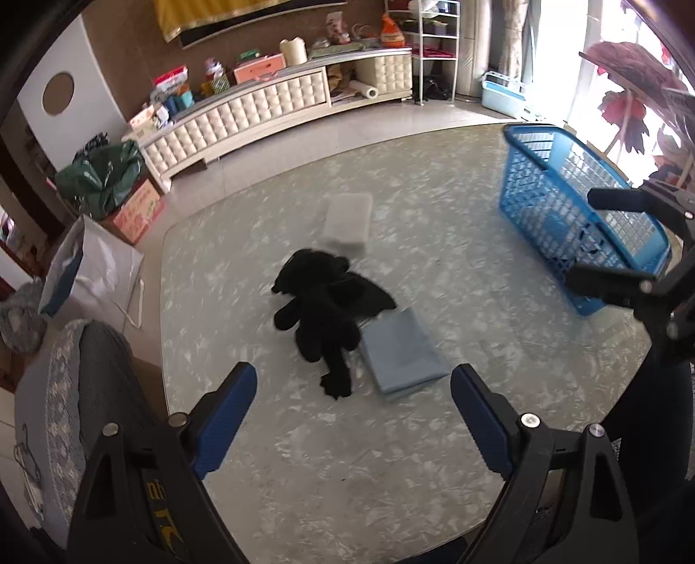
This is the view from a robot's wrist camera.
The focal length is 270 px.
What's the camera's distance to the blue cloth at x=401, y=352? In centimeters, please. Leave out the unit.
25

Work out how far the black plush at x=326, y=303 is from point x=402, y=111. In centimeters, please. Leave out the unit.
158

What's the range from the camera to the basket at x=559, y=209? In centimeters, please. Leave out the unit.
21

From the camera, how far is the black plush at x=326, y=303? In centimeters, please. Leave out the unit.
25

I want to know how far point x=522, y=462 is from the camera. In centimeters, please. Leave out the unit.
5

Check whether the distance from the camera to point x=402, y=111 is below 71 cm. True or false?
false

